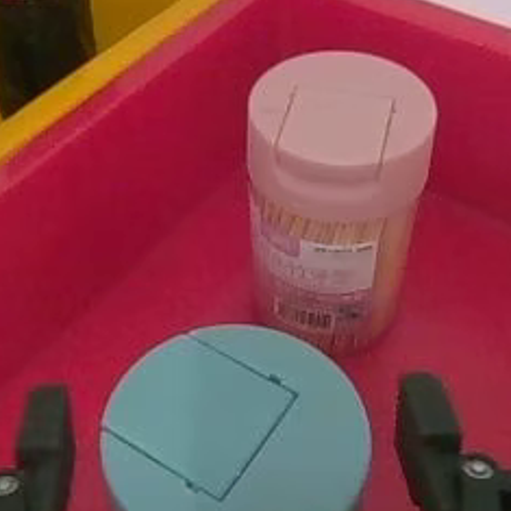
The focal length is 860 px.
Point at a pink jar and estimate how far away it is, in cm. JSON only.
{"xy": [340, 120], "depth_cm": 22.1}
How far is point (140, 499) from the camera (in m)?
0.147
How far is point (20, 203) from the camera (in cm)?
23.3
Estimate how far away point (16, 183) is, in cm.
22.9
